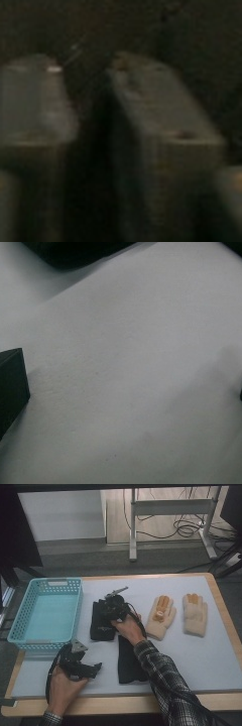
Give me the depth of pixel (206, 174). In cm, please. 7.6 cm.
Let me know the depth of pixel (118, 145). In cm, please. 9.1 cm.
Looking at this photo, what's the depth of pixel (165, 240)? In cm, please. 7.8 cm.
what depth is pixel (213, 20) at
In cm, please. 10.5 cm.
